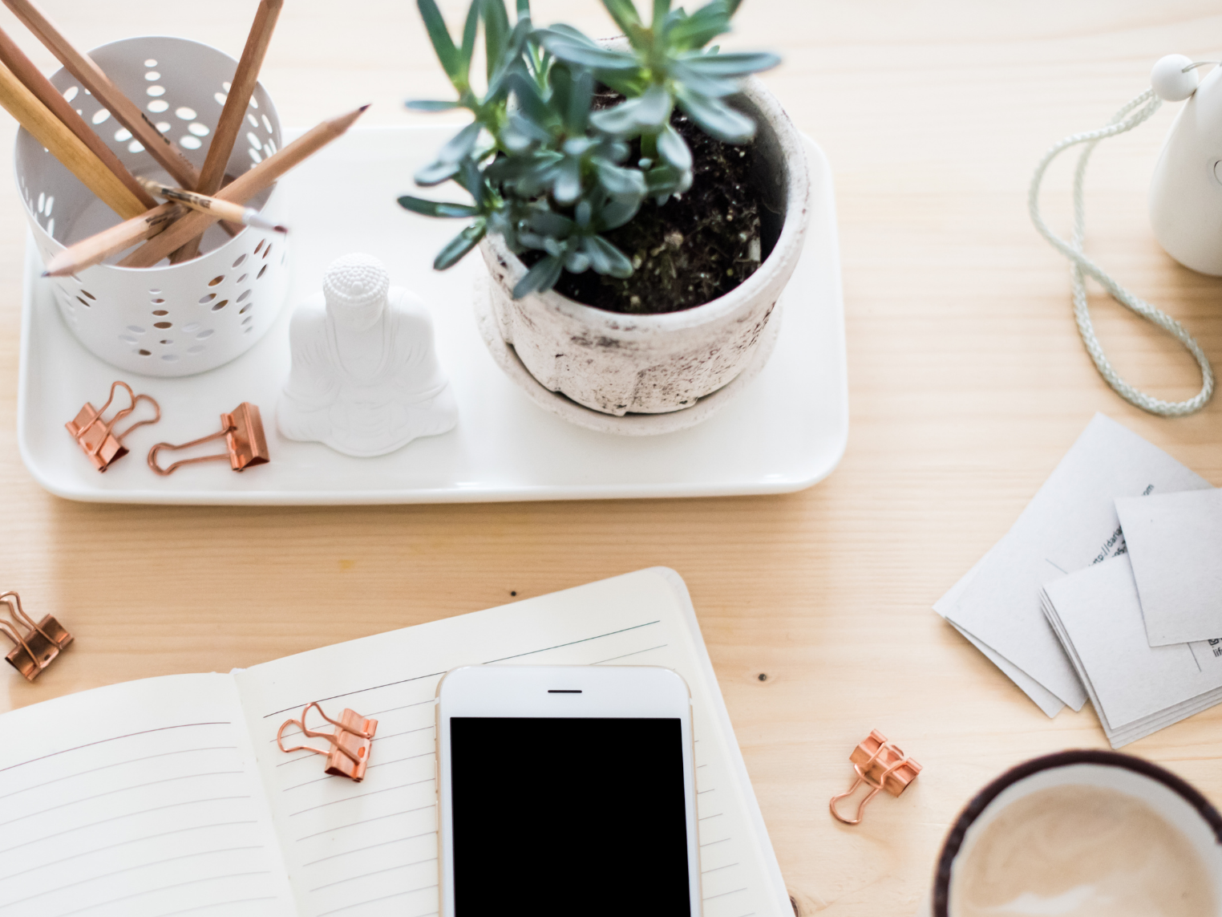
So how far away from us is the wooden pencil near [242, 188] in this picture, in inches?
approximately 15.1 in
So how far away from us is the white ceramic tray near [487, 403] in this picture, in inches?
approximately 17.4 in
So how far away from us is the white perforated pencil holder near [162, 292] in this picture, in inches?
approximately 15.6 in
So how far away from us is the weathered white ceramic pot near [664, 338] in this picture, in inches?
approximately 14.0 in
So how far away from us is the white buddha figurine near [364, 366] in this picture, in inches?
approximately 16.4 in
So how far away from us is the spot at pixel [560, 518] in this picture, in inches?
approximately 17.5 in
